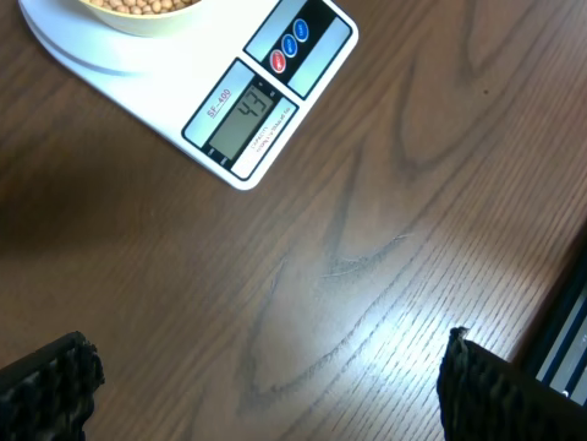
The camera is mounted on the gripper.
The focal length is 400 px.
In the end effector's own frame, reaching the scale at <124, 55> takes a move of 3.7 in to the left, 2.2 in up and 7.9 in forward.
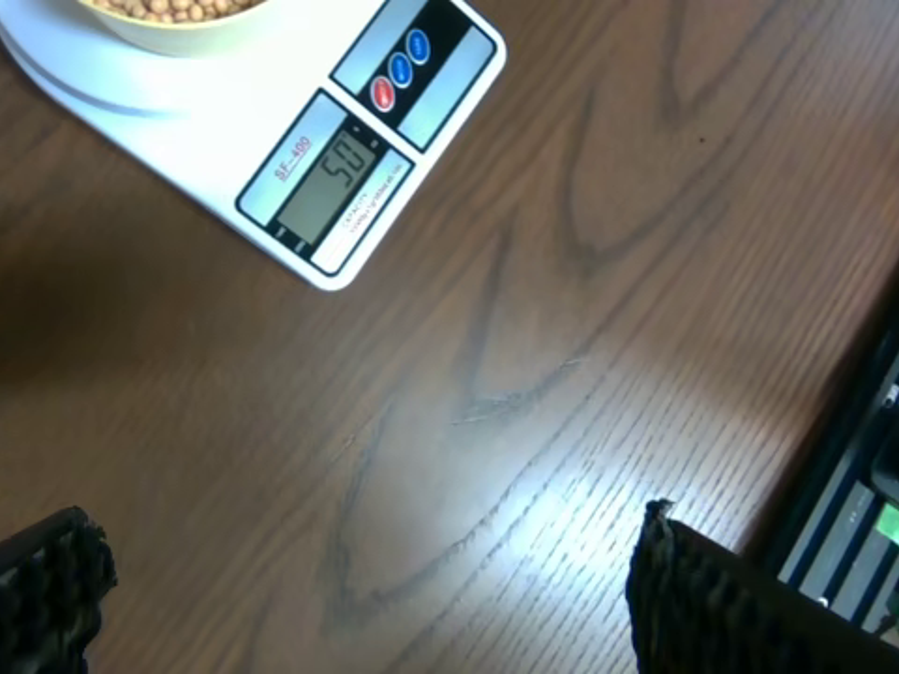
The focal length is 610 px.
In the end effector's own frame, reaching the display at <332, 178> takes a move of 0.8 in to the left, 0.6 in up and 8.2 in forward.
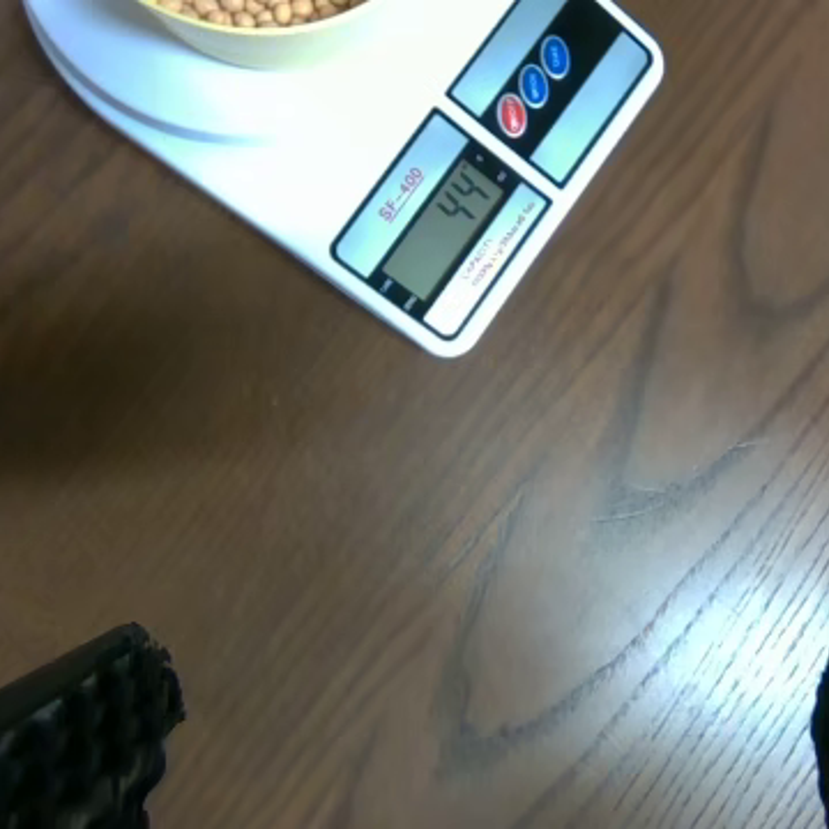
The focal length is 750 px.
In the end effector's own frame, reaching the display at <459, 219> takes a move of 0.6 in to the left, 0.6 in up and 8.2 in forward.
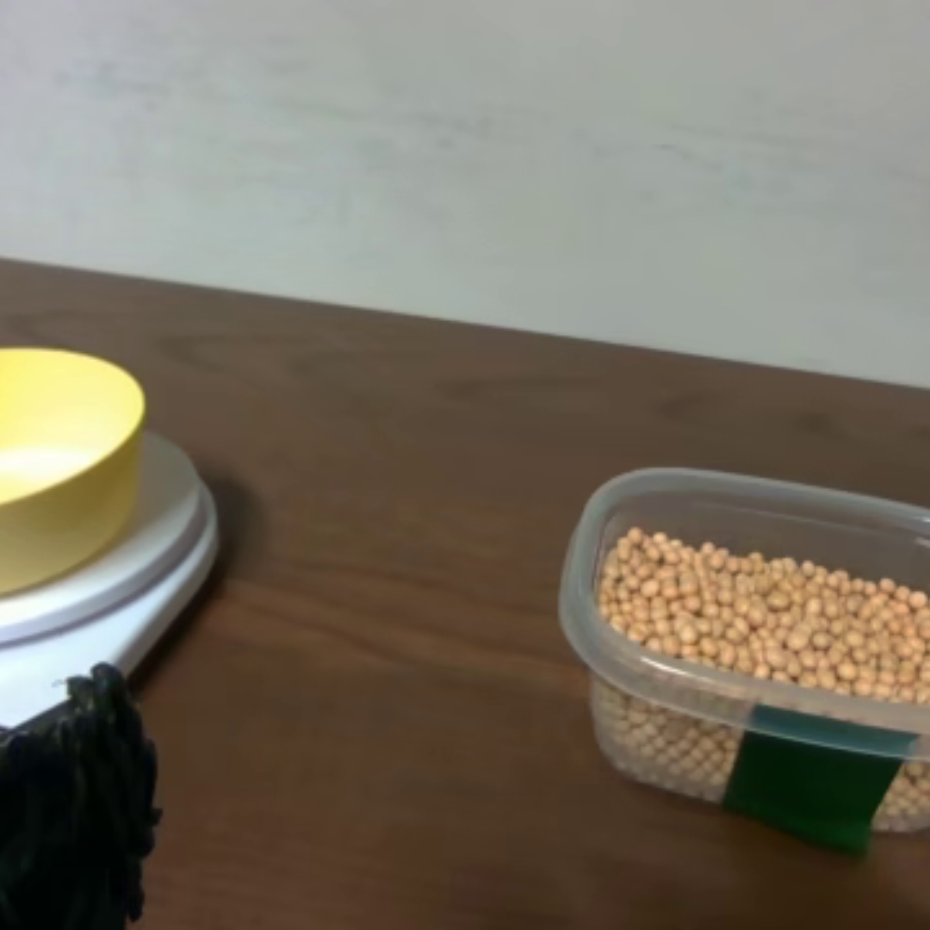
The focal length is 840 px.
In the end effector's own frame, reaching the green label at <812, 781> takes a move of 3.2 in to the right, 5.0 in down and 4.9 in forward.
